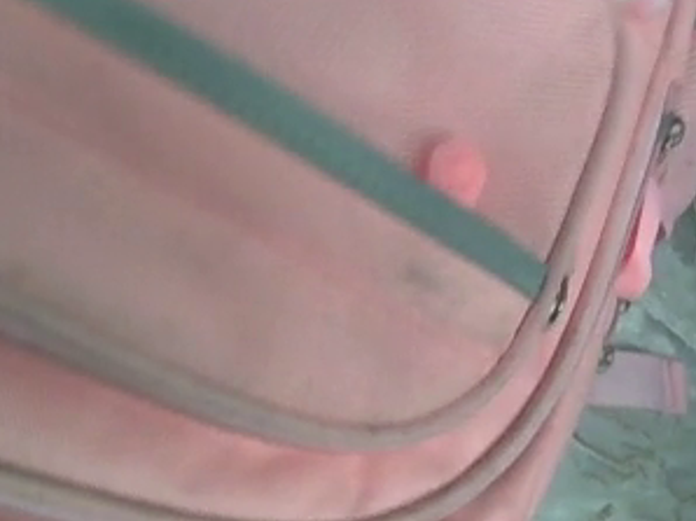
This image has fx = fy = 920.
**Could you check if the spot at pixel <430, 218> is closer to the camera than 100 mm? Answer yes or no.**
No

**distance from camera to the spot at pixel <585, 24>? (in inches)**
Around 9.9 in

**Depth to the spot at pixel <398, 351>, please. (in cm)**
Around 20.4 cm

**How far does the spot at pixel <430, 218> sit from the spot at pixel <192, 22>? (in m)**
Around 0.065 m

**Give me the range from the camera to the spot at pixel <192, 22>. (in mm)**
Around 198 mm

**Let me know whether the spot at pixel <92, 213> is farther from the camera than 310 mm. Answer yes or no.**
No

